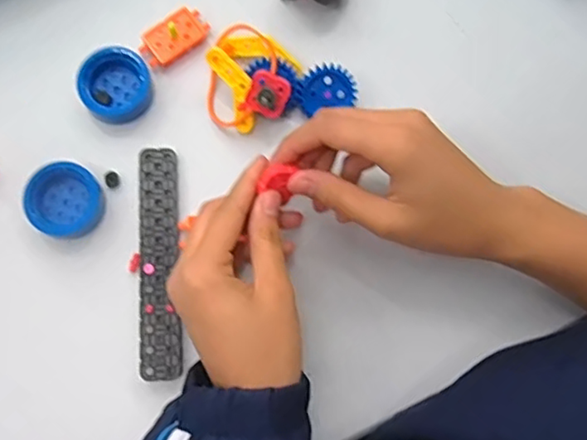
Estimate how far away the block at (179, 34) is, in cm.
41.7
